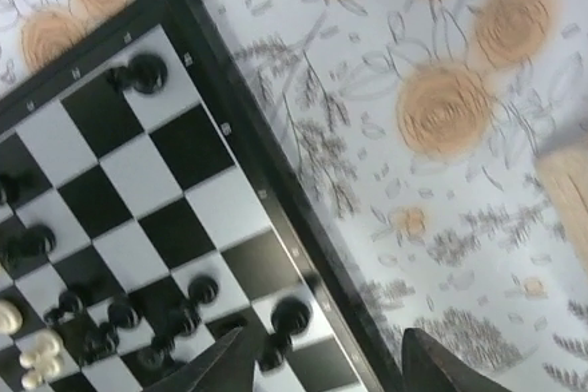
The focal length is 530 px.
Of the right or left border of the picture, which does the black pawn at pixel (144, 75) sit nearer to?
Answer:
left
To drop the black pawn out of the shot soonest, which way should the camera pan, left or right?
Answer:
right
